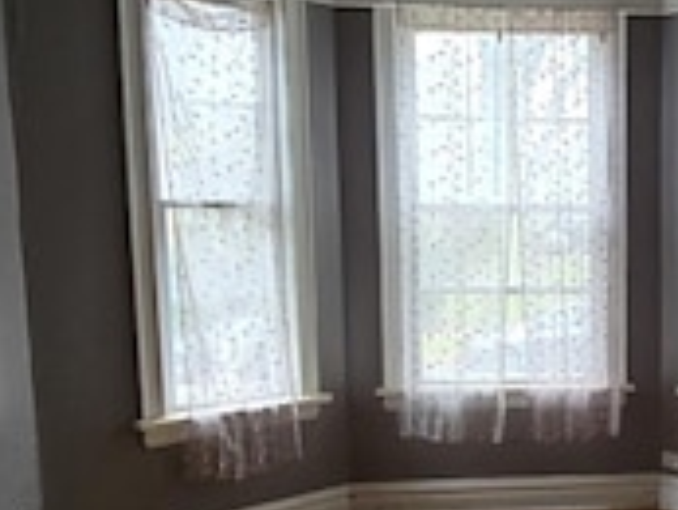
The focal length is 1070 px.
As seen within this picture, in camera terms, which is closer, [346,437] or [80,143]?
[80,143]

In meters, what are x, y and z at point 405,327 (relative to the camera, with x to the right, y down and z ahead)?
(0.31, 0.32, 4.73)

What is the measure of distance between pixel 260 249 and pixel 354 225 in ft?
1.45

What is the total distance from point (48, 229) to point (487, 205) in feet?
5.57

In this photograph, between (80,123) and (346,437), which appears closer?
(80,123)

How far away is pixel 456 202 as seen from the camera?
15.2 feet

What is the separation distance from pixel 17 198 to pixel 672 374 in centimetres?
266

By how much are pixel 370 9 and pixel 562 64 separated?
0.82 meters

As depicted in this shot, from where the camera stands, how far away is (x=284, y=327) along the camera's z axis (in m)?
4.59

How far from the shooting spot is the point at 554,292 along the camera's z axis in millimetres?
4641

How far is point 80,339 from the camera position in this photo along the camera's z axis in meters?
4.06

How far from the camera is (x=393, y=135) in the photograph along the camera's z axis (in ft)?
15.3

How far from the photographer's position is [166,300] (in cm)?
424

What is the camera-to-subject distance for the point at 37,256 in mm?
3964

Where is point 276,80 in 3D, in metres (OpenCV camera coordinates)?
(-0.21, -0.68, 4.55)

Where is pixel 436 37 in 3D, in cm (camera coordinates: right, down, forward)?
(44, -91, 466)

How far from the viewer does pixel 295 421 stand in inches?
181

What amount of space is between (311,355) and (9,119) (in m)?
1.45

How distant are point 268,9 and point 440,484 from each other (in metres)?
2.12

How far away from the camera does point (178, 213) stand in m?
4.26
